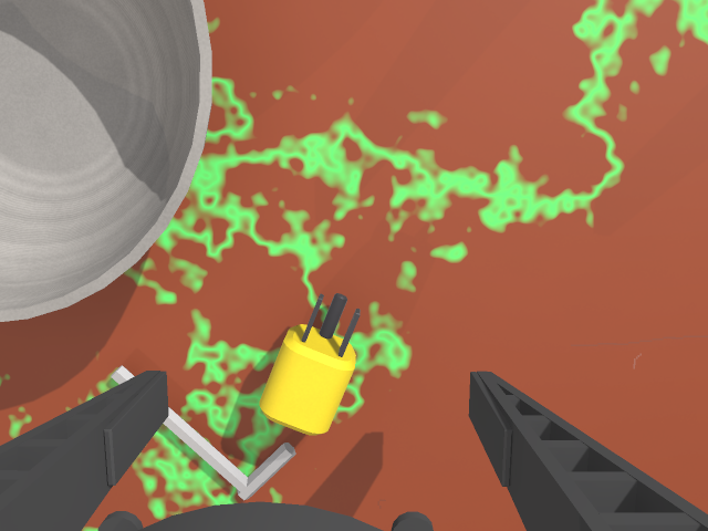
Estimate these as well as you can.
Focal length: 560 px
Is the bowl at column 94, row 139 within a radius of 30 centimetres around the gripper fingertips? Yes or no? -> yes
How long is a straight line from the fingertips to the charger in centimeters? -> 1.2 centimetres in a straight line.
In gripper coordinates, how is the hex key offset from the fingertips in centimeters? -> 3.9 centimetres left, 4.0 centimetres down and 3.5 centimetres forward in the gripper frame.
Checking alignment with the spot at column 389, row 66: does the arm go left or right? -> I'd say right.
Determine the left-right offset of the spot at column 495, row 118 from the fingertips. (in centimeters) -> It comes to 5.7 centimetres right.
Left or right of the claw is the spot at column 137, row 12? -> The answer is left.
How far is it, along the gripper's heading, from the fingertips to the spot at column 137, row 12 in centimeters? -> Roughly 2.9 centimetres ahead of the tips.
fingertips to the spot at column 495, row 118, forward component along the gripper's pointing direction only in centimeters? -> About 3.5 centimetres.
